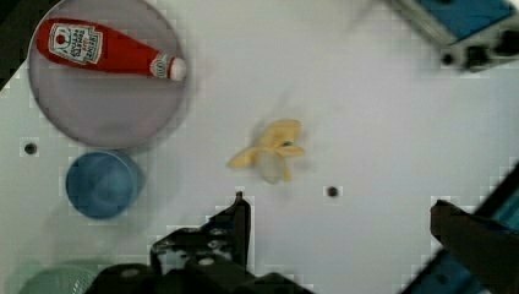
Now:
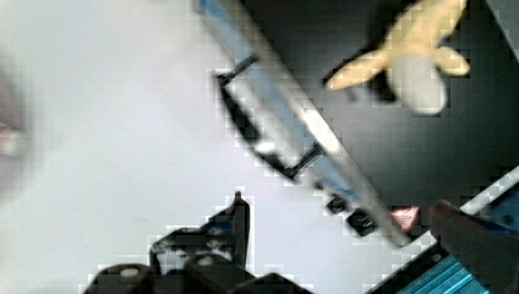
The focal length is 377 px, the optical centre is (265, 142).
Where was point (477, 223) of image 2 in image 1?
on the gripper
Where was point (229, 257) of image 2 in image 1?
on the gripper
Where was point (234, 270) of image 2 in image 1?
on the gripper
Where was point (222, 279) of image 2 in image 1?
on the gripper
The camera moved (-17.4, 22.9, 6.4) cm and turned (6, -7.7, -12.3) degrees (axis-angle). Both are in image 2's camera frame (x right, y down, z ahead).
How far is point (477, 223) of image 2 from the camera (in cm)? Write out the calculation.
Match in image 1: it moves with the camera, so can't triangulate
Depth by eye: about 13.6 cm
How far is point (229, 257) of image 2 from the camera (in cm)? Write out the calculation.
Match in image 1: it moves with the camera, so can't triangulate
Depth by eye: about 10.9 cm
